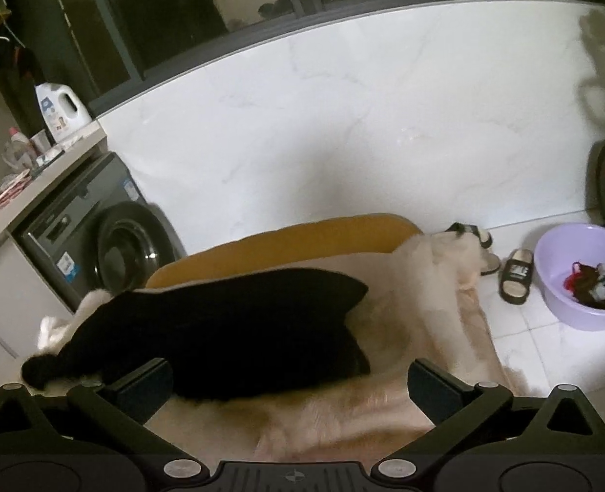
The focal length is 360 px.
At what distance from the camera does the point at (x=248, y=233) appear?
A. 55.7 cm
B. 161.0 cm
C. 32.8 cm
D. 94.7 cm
B. 161.0 cm
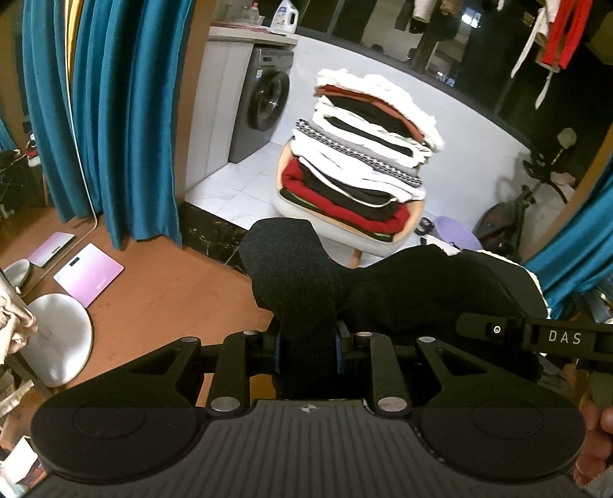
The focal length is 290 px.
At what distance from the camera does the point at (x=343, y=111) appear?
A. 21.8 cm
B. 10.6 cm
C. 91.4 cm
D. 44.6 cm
C. 91.4 cm
